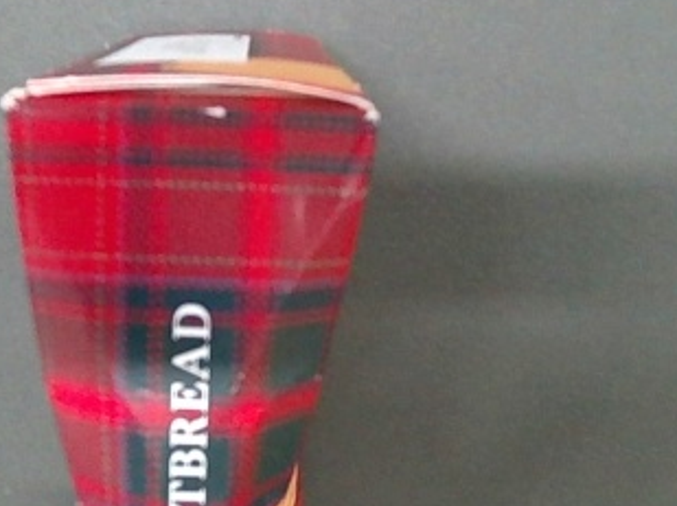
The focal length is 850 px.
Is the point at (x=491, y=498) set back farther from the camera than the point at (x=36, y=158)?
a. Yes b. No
a
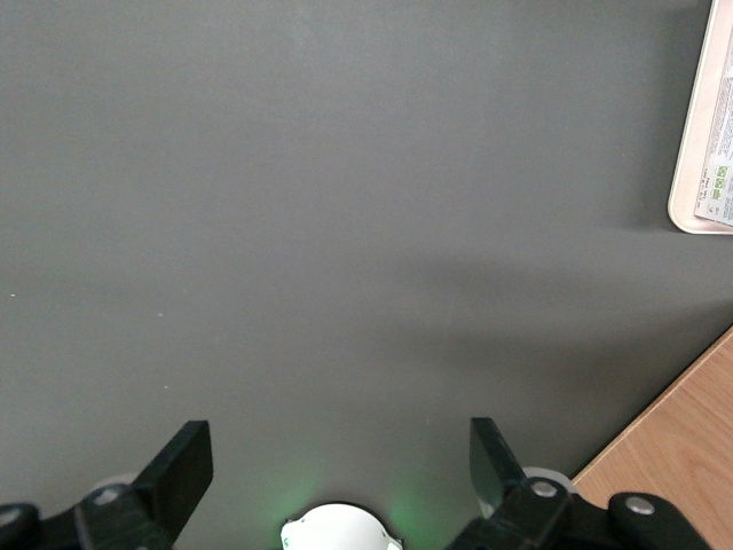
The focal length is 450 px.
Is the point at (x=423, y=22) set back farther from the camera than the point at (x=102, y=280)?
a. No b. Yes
a
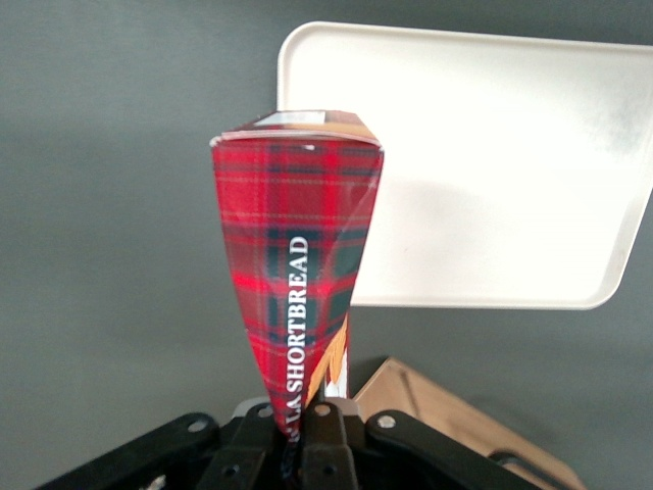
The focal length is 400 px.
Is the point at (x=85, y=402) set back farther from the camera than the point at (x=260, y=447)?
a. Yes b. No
a
